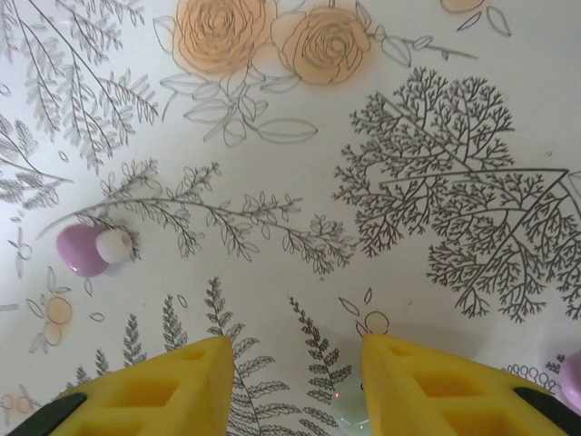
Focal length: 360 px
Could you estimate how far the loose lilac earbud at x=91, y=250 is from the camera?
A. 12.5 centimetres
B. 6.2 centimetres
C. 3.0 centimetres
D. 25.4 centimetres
A
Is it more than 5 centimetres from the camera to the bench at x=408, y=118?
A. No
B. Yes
B
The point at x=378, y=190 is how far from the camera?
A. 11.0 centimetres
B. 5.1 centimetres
A
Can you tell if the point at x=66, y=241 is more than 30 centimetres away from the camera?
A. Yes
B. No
B
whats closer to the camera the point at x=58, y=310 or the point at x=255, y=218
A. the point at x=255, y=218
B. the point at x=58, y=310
A
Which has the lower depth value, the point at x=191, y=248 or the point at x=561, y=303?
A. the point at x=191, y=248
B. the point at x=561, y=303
B
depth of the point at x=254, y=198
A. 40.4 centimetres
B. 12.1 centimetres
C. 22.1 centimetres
B
